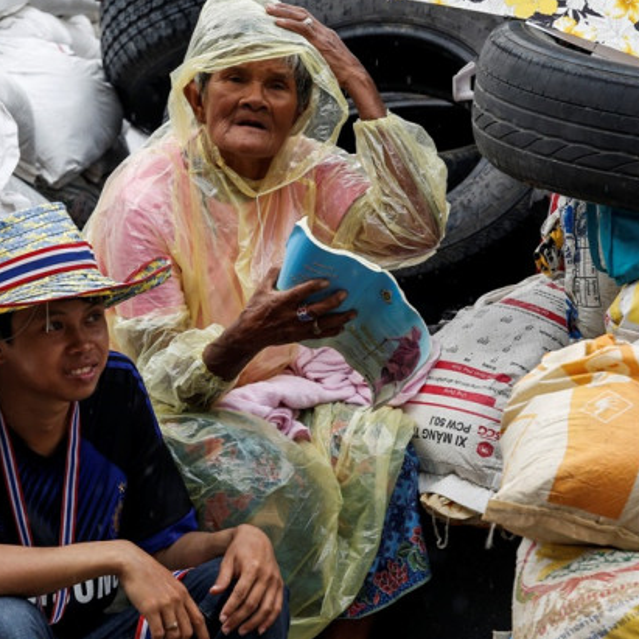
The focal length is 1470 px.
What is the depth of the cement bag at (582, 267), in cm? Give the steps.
Endpoints: (563, 209), (605, 328)
Actual size ≈ 31.1 cm
Apparent size = √((605 − 563)² + (328 − 209)²) = 126 px
Distance = focal length × actual size / apparent size = 1470 × 31.1 / 126 = 362.8 cm
